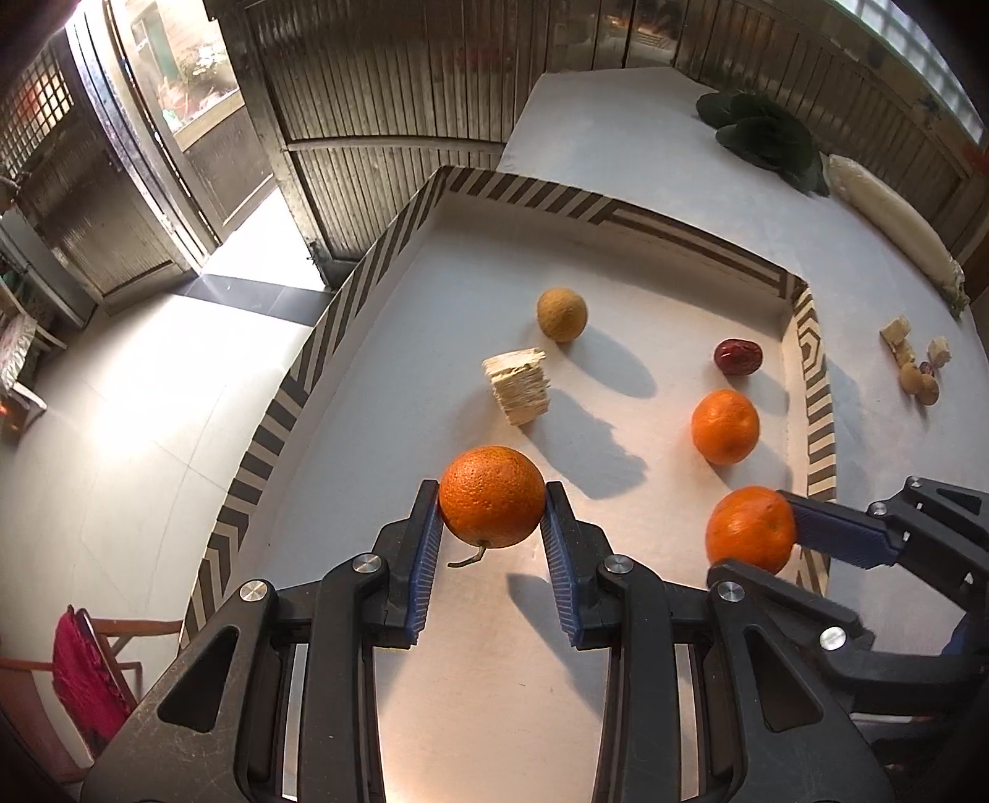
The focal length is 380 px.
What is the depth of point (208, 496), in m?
0.89
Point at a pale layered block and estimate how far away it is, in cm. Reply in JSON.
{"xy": [517, 385], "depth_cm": 13.7}
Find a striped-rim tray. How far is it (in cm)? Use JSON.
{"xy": [347, 296], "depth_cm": 14.8}
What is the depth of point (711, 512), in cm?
14.0
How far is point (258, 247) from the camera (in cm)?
132.4
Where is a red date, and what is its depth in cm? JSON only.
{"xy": [737, 357], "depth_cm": 15.4}
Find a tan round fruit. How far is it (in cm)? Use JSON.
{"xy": [561, 313], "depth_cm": 15.6}
